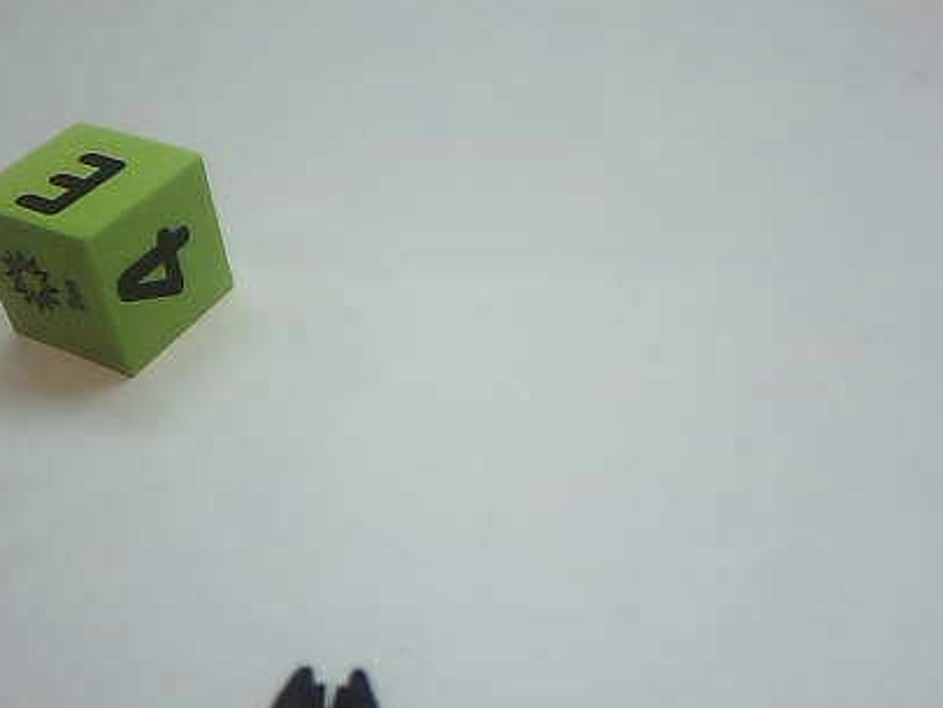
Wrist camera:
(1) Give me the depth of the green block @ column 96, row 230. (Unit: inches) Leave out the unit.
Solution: 11
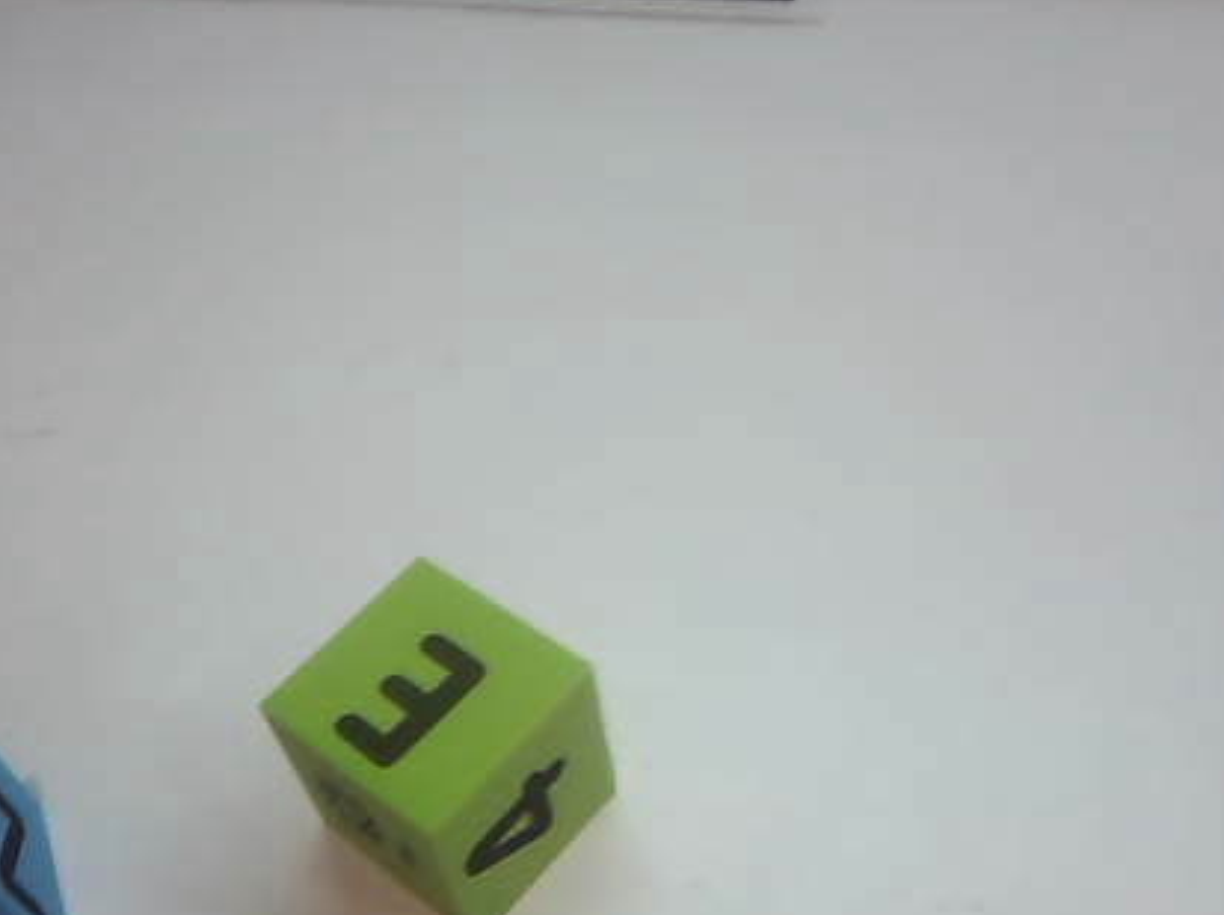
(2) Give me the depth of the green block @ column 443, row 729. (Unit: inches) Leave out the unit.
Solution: 11
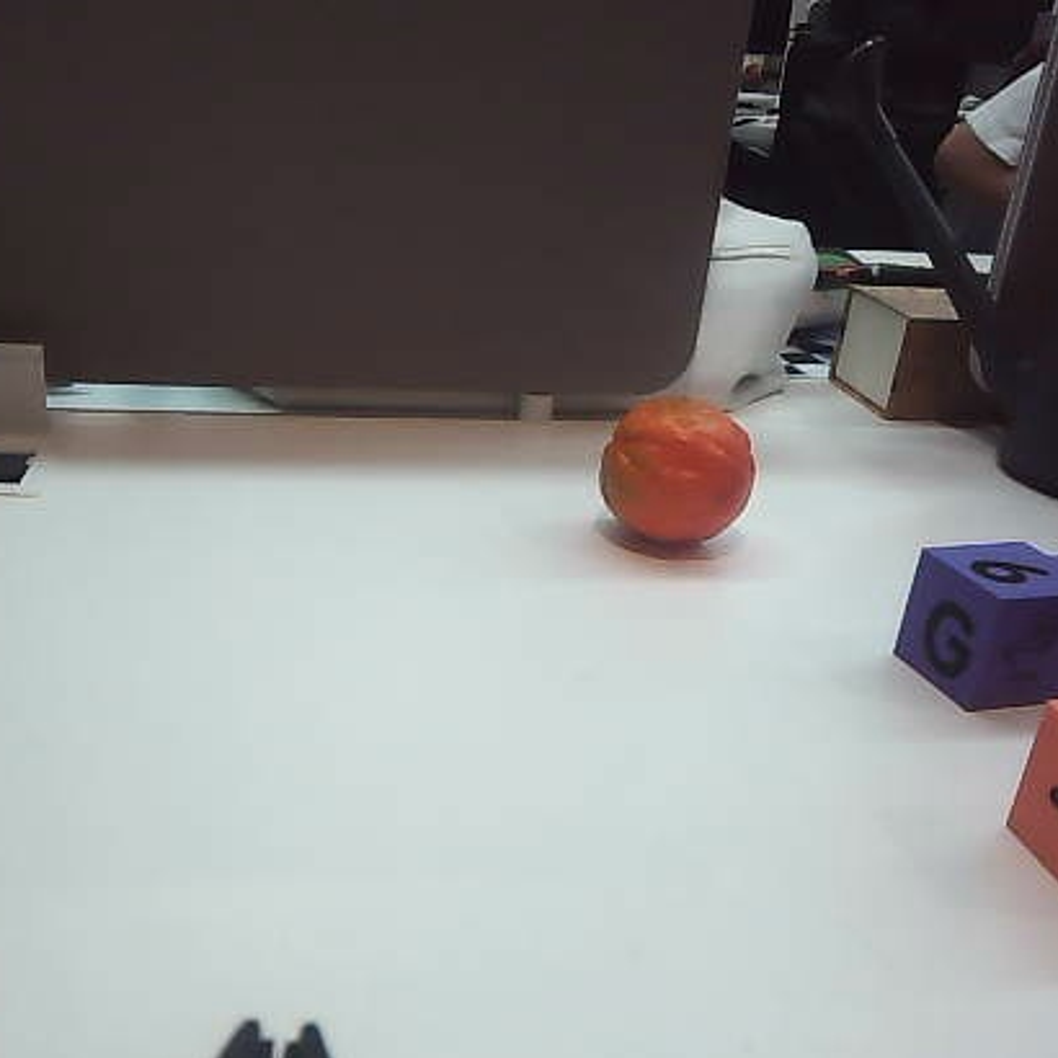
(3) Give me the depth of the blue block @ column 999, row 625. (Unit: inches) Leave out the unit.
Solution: 18
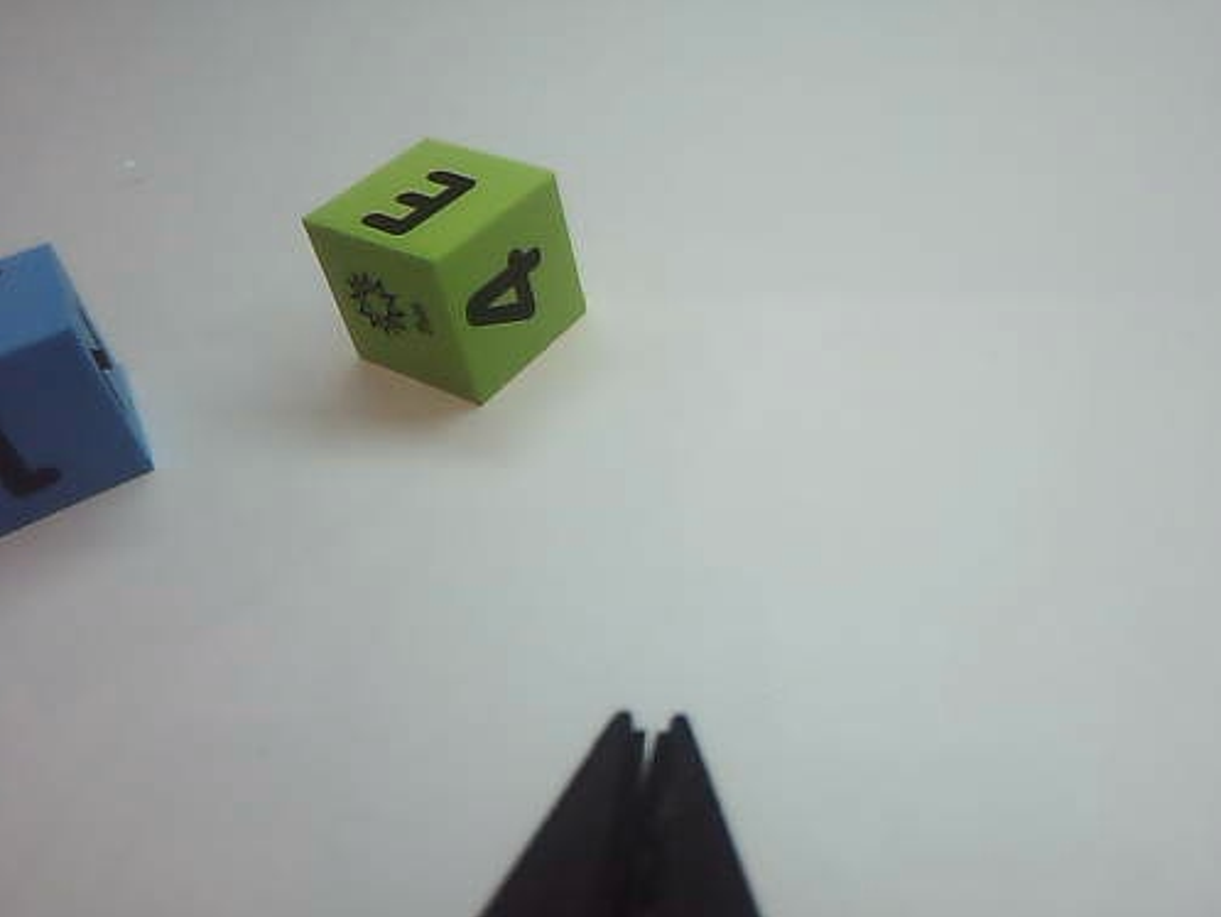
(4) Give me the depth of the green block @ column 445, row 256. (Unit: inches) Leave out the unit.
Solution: 11
